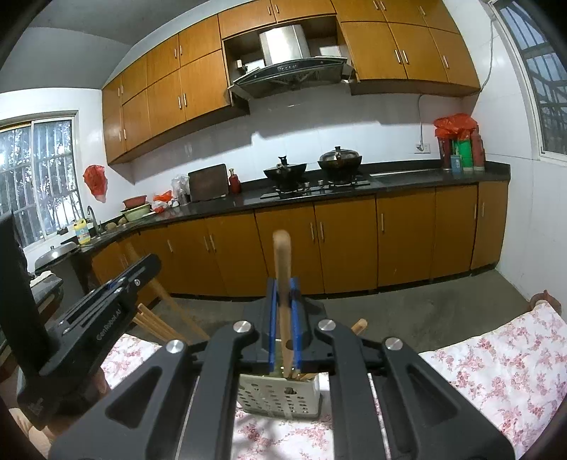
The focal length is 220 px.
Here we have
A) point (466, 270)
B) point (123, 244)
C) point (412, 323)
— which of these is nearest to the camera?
point (412, 323)

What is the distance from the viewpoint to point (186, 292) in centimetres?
177.6

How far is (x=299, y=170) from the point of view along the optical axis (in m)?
1.46

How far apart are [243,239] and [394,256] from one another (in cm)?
102.8

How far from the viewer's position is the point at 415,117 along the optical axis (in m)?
1.43

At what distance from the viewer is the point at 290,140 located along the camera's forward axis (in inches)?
67.86

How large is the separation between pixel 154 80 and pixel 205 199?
130.6 cm

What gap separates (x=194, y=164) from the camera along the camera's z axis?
196.0 cm

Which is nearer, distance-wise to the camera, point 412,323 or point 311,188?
point 412,323

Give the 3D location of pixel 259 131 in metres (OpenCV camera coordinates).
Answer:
(-0.198, -0.869, 1.751)

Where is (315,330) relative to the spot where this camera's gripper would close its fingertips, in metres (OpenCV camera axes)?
(0.012, 0.003, -0.050)

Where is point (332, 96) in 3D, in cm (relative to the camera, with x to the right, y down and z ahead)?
(42.3, -112.7, 153.3)

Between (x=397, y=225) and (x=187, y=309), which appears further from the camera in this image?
(x=187, y=309)

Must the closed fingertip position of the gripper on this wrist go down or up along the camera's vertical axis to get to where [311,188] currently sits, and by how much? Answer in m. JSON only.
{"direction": "up", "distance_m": 0.314}

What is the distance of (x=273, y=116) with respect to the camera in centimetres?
168.6

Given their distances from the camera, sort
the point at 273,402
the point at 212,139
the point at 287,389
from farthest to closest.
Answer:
the point at 212,139 > the point at 273,402 > the point at 287,389

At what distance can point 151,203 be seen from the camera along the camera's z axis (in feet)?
7.05

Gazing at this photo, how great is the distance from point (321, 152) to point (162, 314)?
6.464 ft

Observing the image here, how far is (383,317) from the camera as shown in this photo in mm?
1190

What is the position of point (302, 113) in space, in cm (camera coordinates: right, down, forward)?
(16.9, -98.8, 163.1)

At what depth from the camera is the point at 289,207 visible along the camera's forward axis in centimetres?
133.2

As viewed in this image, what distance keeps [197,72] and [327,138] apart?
122.1 centimetres

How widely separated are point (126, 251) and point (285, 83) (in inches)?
73.77

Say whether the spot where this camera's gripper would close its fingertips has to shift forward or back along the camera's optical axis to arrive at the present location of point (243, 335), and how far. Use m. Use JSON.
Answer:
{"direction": "back", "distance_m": 0.055}

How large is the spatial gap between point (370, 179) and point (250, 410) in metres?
1.53

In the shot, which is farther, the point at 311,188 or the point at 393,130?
the point at 393,130

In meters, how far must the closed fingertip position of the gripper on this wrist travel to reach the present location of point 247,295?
1.60
